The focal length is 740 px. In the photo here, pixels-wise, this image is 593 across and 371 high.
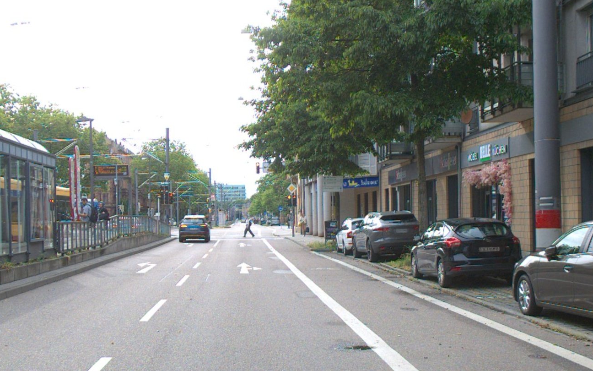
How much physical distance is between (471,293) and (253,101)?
2460 cm

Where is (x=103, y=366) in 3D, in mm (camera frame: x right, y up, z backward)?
(-1955, -1741, -7333)

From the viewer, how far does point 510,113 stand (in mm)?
22627

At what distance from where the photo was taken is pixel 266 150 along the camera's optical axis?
3517 centimetres

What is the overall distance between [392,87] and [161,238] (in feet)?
87.6

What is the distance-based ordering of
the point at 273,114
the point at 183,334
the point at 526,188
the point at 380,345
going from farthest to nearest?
1. the point at 273,114
2. the point at 526,188
3. the point at 183,334
4. the point at 380,345

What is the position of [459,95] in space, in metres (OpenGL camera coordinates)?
(4.60, 2.43, -21.29)

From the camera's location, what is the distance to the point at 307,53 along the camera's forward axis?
21.1 metres

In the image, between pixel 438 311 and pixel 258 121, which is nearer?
pixel 438 311

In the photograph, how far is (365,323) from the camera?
35.1 feet

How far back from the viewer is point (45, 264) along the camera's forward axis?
60.6 ft

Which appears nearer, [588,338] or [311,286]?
[588,338]

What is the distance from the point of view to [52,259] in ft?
62.9

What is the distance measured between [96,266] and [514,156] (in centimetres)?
1414

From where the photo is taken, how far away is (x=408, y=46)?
19.5 meters

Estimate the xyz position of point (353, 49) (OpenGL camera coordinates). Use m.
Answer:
(1.48, 3.39, -19.63)

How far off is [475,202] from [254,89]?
13161mm

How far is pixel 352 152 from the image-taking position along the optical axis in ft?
132

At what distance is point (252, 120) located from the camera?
36384 mm

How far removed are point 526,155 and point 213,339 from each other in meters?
17.6

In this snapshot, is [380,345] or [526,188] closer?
[380,345]

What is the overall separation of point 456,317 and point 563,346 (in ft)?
9.08

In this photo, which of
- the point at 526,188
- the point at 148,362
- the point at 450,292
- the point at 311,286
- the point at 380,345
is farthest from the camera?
the point at 526,188
